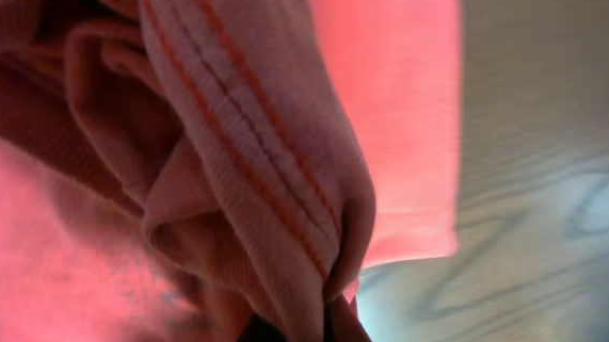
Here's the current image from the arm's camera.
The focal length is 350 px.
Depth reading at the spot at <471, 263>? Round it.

25 cm.

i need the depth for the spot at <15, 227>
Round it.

15 cm.

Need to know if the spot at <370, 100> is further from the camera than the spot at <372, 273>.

No.

